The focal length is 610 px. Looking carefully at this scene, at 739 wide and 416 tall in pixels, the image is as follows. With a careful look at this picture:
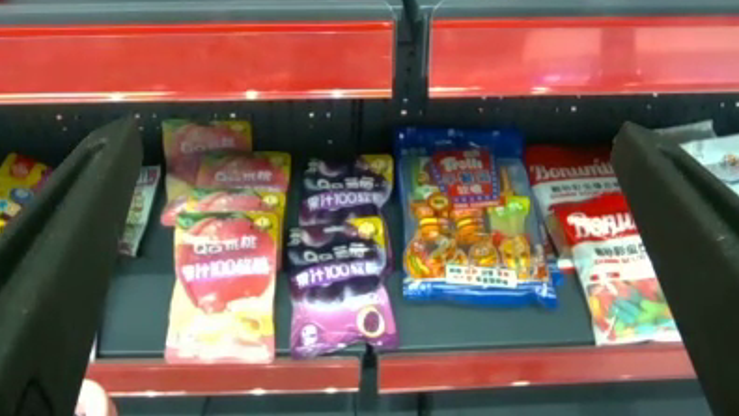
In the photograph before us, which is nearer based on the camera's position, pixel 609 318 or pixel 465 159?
pixel 609 318

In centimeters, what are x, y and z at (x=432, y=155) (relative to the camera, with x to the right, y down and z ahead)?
(7.6, -6.5, 76.1)

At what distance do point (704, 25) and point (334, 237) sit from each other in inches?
18.01

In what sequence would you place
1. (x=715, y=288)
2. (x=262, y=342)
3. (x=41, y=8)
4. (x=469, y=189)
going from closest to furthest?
(x=715, y=288) < (x=41, y=8) < (x=262, y=342) < (x=469, y=189)

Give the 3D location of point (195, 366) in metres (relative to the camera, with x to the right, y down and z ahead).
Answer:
(-0.177, 0.160, 0.630)

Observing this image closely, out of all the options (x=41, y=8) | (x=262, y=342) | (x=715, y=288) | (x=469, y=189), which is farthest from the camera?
(x=469, y=189)

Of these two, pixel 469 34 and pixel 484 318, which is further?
pixel 484 318

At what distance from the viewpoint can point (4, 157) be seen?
78.9 centimetres

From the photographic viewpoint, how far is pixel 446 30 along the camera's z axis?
0.317 m

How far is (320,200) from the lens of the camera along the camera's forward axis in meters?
0.732

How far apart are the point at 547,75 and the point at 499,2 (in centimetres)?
4.6

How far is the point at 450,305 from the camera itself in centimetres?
67.3

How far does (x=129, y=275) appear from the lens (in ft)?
2.278

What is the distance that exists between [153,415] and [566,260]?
0.649 meters

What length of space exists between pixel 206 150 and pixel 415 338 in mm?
337

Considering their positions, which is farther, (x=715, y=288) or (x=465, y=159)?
(x=465, y=159)

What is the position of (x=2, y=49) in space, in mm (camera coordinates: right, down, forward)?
(-191, -82, 306)

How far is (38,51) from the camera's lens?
30.7cm

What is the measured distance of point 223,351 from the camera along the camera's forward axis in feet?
2.069

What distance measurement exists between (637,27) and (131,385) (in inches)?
22.65

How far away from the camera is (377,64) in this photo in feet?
1.049

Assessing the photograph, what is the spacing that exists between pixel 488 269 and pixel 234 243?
27.5 cm

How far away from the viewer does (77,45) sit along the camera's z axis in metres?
0.306
